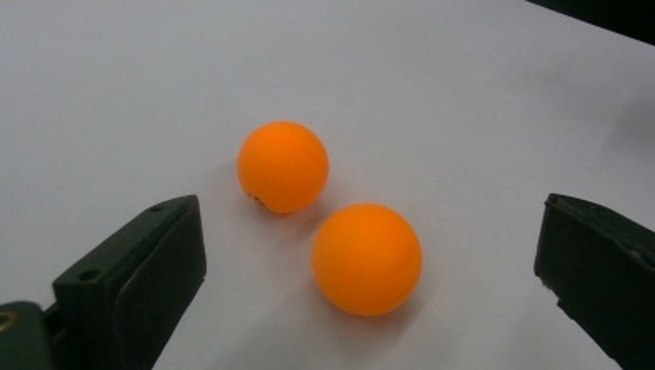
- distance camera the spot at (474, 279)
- Around 157 mm.
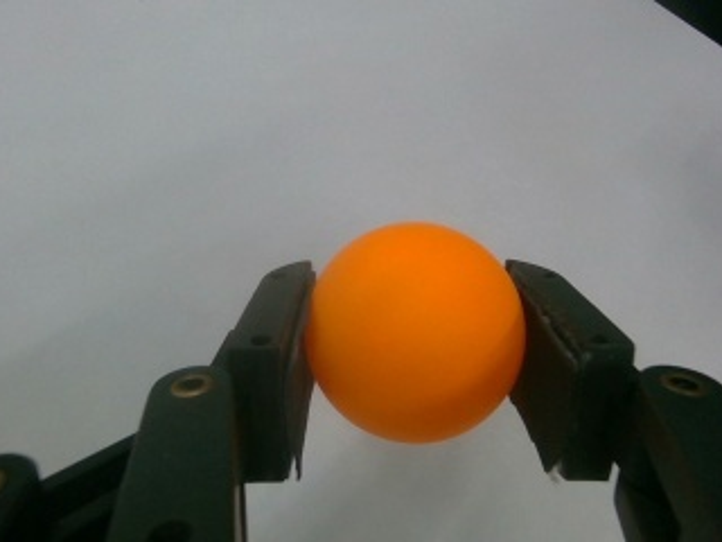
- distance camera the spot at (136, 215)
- Around 215 mm.
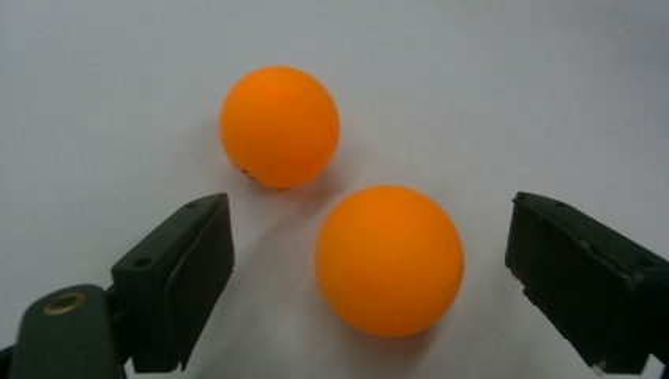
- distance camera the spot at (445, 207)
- Around 133 mm.
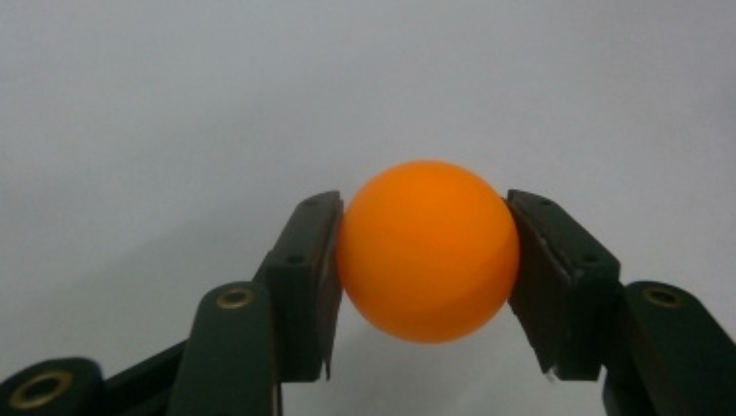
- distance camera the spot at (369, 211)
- Around 74 mm.
